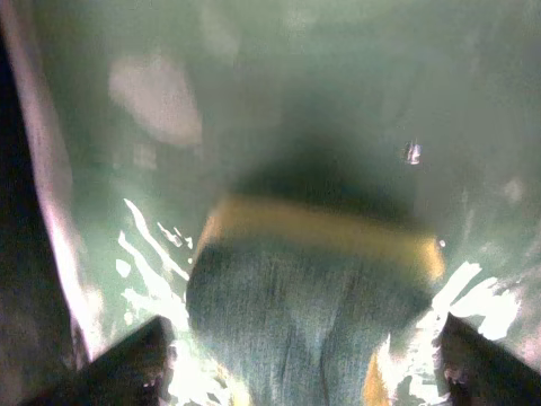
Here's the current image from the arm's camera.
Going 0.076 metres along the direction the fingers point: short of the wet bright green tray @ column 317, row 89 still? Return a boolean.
false

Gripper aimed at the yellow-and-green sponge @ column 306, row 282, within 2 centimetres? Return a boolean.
true

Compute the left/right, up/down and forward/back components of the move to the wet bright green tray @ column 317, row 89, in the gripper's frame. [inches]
right by 0.1 inches, up by 2.2 inches, forward by 1.5 inches

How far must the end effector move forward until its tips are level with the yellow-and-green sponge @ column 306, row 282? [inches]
0.3 inches

